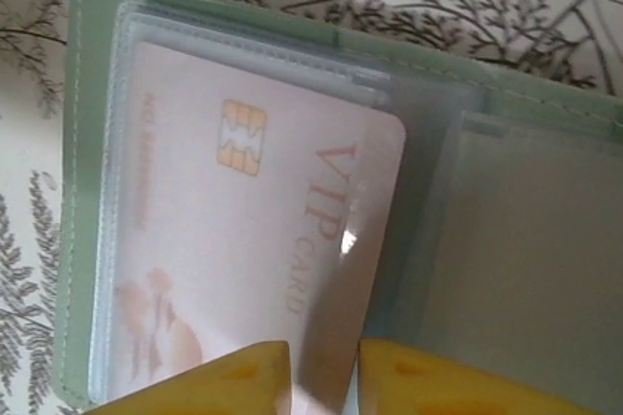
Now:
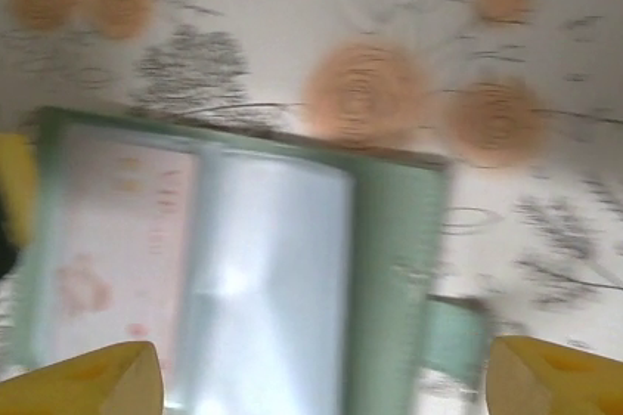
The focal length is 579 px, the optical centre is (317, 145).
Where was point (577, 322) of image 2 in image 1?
out of view
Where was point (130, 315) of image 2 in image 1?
hidden
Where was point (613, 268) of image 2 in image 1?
out of view
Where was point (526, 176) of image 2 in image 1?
out of view
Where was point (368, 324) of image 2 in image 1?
out of view
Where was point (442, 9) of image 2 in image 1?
out of view
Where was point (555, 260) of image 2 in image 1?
out of view
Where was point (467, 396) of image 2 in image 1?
out of view
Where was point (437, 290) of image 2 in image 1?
out of view
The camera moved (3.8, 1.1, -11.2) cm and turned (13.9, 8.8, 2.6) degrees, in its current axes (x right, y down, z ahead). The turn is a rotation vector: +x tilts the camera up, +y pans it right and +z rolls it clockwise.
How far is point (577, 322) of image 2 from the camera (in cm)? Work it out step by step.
Match in image 1: out of view, so can't triangulate
Estimated depth ~ 16.7 cm
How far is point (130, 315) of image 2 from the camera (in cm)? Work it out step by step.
Match in image 1: hidden, so can't triangulate
Estimated depth ~ 21.8 cm
